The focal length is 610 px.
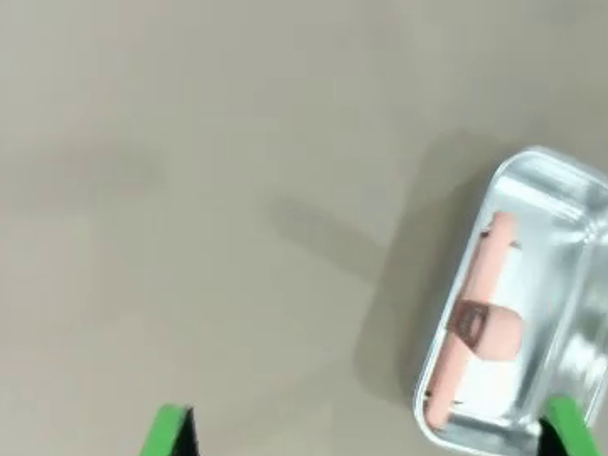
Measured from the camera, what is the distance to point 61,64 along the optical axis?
34.8 cm

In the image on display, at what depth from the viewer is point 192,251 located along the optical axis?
1.202ft

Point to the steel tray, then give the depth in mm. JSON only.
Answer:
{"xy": [539, 296], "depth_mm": 406}

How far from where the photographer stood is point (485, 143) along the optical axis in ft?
1.29

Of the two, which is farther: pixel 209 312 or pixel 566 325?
pixel 566 325

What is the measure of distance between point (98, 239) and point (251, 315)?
105 millimetres

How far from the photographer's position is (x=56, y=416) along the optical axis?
35.5cm

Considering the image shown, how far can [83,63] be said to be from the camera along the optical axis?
1.151ft

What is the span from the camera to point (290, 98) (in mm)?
372

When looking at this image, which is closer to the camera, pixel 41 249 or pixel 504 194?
pixel 41 249

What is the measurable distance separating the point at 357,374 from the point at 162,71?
226mm

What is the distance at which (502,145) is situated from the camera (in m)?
0.40

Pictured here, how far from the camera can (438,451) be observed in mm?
398

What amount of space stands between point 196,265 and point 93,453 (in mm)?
140

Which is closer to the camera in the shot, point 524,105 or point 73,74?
point 73,74

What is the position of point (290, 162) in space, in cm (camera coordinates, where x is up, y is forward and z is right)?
(4.0, 37.4, -0.9)

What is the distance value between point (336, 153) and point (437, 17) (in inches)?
4.57

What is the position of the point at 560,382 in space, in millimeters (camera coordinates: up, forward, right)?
(-108, 391, 177)
